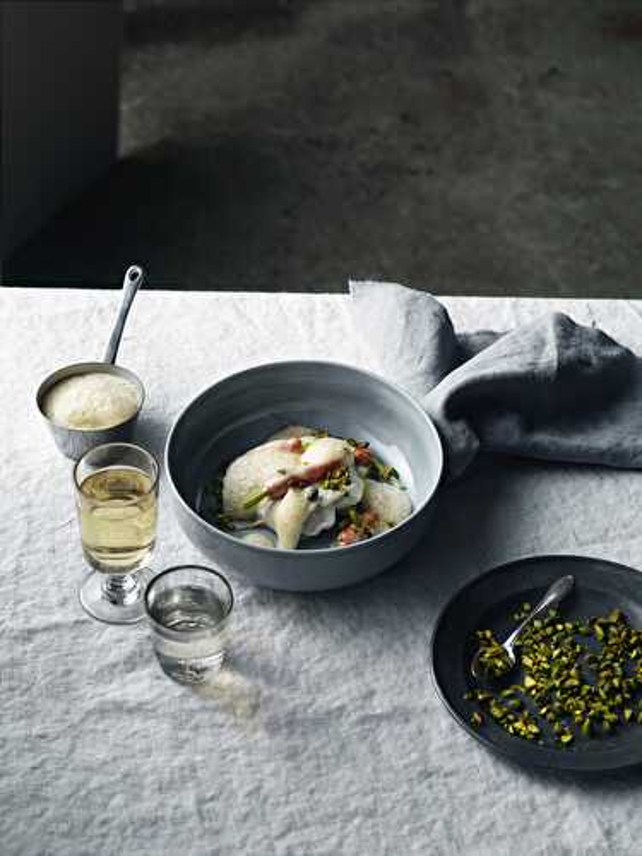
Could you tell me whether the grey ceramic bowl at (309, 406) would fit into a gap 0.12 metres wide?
no

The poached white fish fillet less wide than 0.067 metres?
no

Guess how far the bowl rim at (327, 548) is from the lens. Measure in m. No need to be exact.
It's roughly 1.3 metres from the lens.

